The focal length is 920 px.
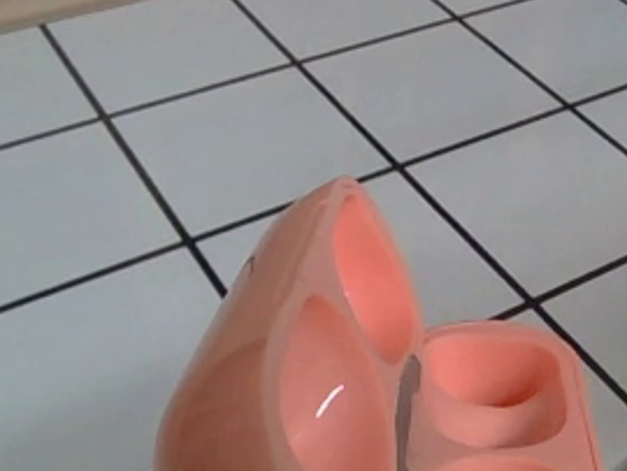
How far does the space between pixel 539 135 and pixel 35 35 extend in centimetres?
26.7

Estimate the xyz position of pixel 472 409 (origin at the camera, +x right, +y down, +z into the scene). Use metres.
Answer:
(0.015, 0.017, 0.088)

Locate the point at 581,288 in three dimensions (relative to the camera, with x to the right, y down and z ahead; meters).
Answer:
(0.106, 0.021, 0.354)

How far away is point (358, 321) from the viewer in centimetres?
8.2

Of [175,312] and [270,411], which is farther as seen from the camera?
[175,312]

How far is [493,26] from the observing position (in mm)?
511

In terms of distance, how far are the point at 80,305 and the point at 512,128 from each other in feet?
0.697

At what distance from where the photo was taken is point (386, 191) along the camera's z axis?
406mm

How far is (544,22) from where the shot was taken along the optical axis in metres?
0.514

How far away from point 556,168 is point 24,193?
23.2 centimetres

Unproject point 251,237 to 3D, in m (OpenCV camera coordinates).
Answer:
(-0.024, 0.001, 0.387)

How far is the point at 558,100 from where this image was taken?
454 millimetres

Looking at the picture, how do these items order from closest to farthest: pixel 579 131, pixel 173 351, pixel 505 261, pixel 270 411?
pixel 270 411, pixel 173 351, pixel 505 261, pixel 579 131

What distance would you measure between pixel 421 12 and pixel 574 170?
15.8cm

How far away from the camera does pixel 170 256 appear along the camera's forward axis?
38.1 cm

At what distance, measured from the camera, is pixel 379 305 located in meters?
0.091

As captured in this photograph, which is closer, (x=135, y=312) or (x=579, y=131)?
(x=135, y=312)

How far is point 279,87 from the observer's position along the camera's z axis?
469 mm

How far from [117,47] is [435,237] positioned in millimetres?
216

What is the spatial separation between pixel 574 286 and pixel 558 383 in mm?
280

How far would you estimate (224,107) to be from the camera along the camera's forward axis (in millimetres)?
458

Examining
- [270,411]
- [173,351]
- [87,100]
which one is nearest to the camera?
[270,411]
